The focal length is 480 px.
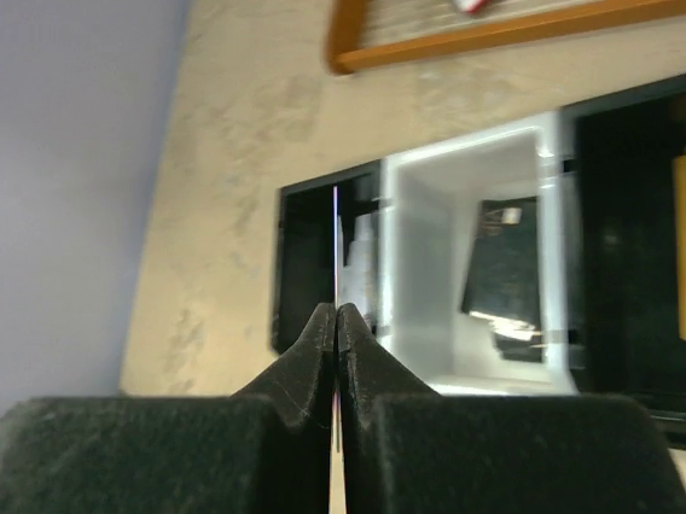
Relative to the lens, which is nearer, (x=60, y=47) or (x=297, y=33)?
(x=297, y=33)

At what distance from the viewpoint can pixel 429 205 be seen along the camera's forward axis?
35.1 centimetres

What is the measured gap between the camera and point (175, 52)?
2.734 feet

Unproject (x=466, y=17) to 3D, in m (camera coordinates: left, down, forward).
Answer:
(-0.104, -0.202, 0.400)

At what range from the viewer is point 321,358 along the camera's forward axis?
9.8 cm

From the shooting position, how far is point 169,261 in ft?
2.376

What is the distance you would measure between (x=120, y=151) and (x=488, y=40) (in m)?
0.640

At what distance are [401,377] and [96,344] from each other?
84.2cm

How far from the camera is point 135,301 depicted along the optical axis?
31.21 inches

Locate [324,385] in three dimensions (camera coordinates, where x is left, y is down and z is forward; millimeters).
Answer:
(3, 23, 86)

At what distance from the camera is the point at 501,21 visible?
0.358m

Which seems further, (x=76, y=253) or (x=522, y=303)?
(x=76, y=253)

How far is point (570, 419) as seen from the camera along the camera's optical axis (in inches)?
1.31

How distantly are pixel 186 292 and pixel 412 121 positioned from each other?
1.360 ft

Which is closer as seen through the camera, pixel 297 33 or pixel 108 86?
pixel 297 33

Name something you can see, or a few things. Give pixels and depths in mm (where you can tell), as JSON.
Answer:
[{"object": "thin credit card", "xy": [336, 226]}, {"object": "black-and-white tray", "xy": [411, 257], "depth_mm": 333}]

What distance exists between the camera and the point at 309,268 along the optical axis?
1.407 ft

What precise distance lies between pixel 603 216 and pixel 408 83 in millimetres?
217
